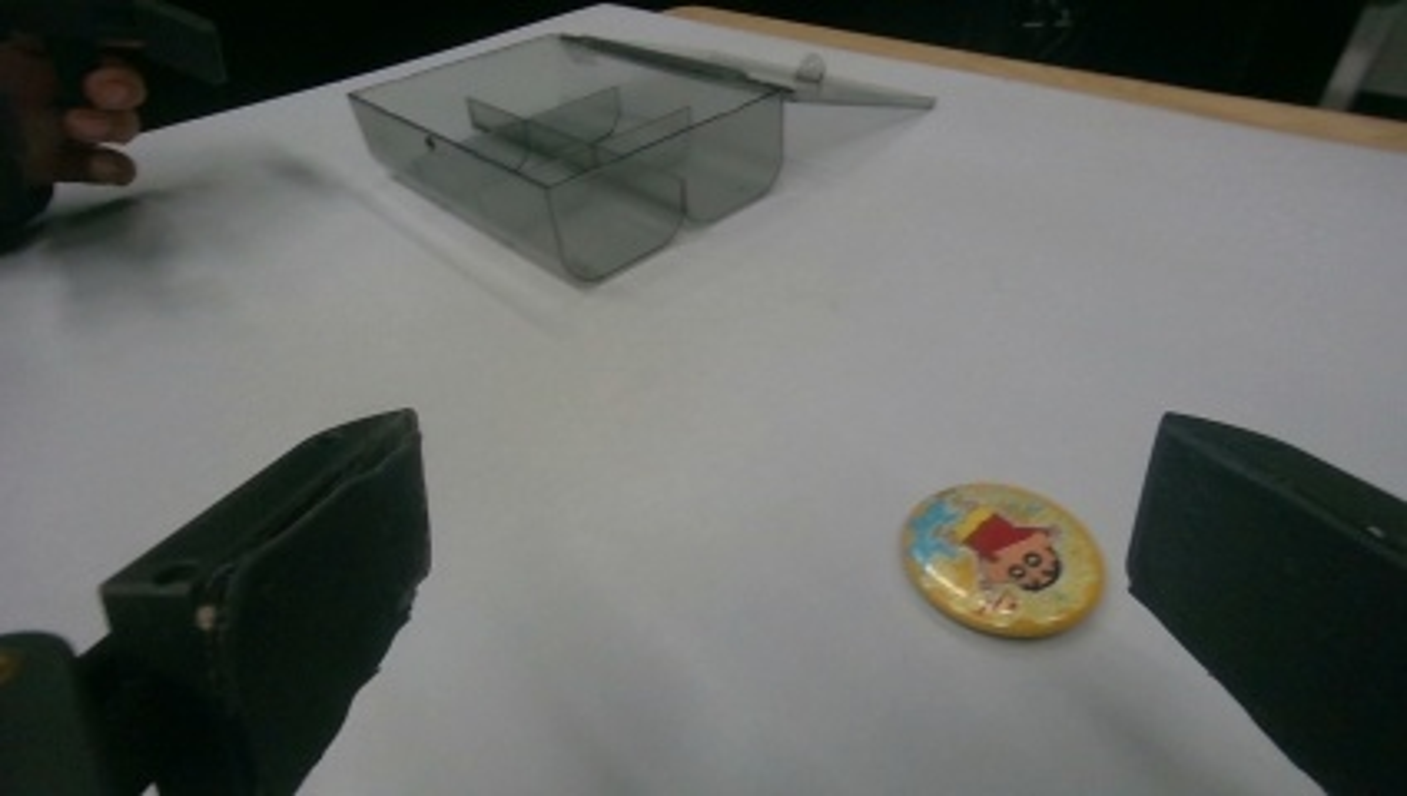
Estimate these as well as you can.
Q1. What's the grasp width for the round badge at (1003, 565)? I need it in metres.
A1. 0.043 m

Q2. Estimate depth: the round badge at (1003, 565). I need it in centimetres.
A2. 16.7 cm

